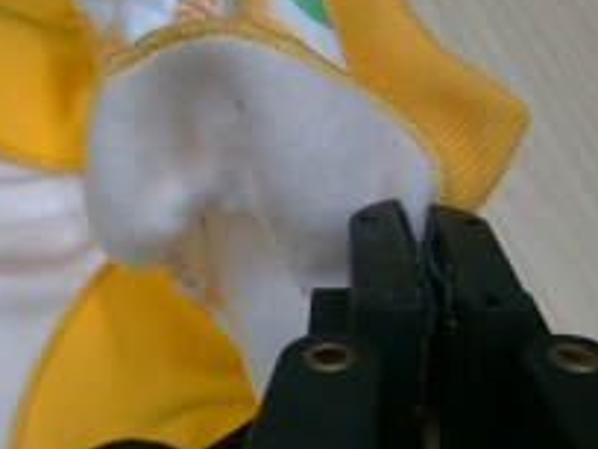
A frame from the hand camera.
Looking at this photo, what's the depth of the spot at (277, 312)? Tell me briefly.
In camera coordinates, the spot at (277, 312) has a depth of 11.2 cm.
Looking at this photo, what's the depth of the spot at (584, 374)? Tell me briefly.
In camera coordinates, the spot at (584, 374) has a depth of 6.5 cm.
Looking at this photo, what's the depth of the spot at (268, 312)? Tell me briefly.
In camera coordinates, the spot at (268, 312) has a depth of 11.4 cm.
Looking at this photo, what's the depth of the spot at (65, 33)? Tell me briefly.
In camera coordinates, the spot at (65, 33) has a depth of 20.5 cm.
